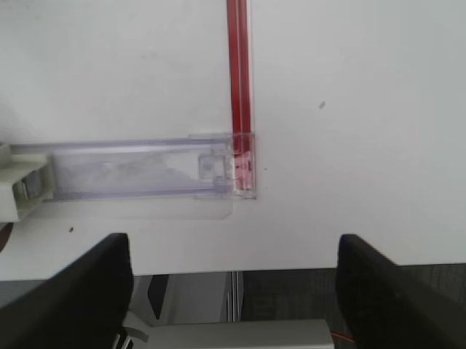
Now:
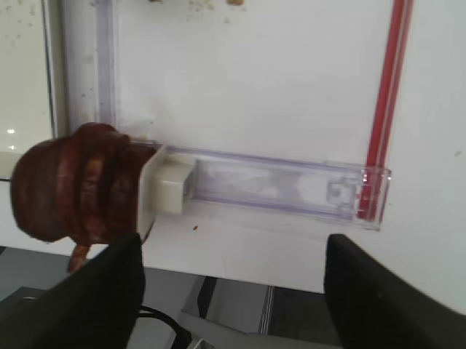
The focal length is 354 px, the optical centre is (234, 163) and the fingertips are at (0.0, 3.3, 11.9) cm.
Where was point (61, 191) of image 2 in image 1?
out of view
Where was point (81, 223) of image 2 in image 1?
out of view
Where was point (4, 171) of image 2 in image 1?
out of view
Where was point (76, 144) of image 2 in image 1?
out of view
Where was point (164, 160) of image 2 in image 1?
[7, 162]
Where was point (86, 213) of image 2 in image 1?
out of view
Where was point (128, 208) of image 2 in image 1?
out of view
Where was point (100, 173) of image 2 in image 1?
out of view
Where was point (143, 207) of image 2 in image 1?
out of view
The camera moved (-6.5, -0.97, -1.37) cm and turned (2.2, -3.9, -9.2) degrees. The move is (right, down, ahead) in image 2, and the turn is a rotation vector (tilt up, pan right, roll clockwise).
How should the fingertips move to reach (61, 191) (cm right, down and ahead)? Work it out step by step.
In image 1: out of view, so can't triangulate
Estimated depth ~ 16.2 cm
Right of the camera = (x - centre x) * depth / focal length = (61 - 234) * 16.2 / 354 = -7.9 cm
Down from the camera = (y - centre y) * depth / focal length = (191 - 163) * 16.2 / 354 = 1.3 cm
Offset = (right, down, depth) - fingertips = (-7.9, 1.3, 16.2) - (0.0, 3.3, 11.9) = (-7.9, -2.0, 4.3) cm
Between the fingers? no
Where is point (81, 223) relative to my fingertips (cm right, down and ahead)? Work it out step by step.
In image 1: out of view, so can't triangulate
Estimated depth ~ 16.9 cm
Right of the camera = (x - centre x) * depth / focal length = (81 - 234) * 16.9 / 354 = -7.3 cm
Down from the camera = (y - centre y) * depth / focal length = (223 - 163) * 16.9 / 354 = 2.9 cm
Offset = (right, down, depth) - fingertips = (-7.3, 2.9, 16.9) - (0.0, 3.3, 11.9) = (-7.3, -0.4, 5.0) cm
Between the fingers? no
